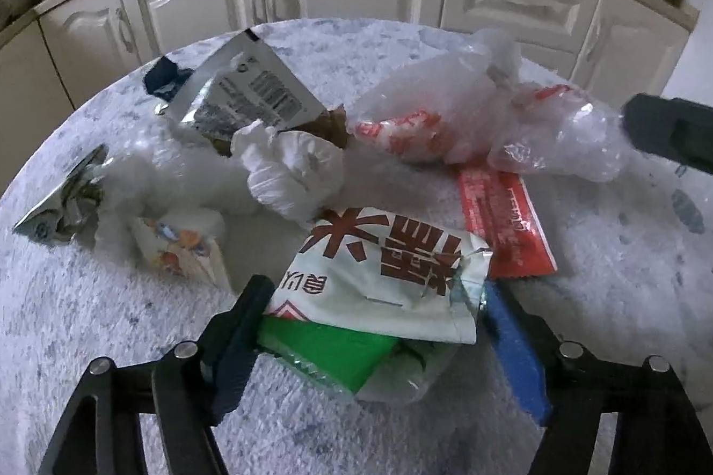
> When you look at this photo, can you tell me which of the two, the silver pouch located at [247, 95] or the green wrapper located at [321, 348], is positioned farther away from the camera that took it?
silver pouch
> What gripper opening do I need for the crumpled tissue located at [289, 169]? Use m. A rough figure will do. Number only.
0.04
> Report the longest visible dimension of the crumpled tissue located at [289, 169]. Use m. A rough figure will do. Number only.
0.05
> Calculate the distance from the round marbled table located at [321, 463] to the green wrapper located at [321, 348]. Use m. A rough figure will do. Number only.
0.05
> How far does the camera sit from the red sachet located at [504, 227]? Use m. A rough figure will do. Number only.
0.15
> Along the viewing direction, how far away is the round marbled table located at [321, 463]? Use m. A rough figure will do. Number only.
0.10
